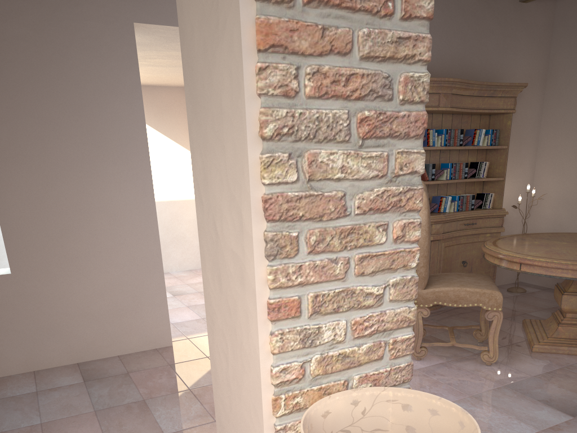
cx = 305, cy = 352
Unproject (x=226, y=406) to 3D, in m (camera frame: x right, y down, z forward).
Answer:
(-0.23, 0.15, 1.49)

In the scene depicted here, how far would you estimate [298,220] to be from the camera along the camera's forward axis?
111 centimetres

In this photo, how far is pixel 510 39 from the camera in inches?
190

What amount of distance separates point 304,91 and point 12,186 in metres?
2.98

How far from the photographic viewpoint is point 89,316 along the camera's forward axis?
147 inches

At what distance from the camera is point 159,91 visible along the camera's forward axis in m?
6.15

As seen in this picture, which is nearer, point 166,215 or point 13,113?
point 13,113

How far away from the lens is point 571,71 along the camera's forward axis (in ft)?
16.3

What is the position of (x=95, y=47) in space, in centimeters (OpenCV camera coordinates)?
(-134, -195, 327)

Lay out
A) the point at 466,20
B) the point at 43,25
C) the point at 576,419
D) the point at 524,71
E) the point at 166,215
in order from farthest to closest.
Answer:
the point at 166,215, the point at 524,71, the point at 466,20, the point at 43,25, the point at 576,419

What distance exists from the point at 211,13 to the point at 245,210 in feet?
1.32

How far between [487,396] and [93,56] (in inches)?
130

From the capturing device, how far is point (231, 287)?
126cm

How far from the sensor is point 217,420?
1597 mm

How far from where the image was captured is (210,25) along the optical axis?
1.07m

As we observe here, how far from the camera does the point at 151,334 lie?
4.01m

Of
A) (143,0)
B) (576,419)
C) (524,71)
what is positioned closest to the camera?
(576,419)

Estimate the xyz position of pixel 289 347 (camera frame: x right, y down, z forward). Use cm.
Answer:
(-4, -1, 119)

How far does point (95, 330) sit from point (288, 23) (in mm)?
3242

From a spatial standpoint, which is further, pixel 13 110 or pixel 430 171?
pixel 430 171

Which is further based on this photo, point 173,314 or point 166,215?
point 166,215

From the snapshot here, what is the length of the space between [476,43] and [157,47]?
2823 mm

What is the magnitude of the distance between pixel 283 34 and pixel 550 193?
5.25m
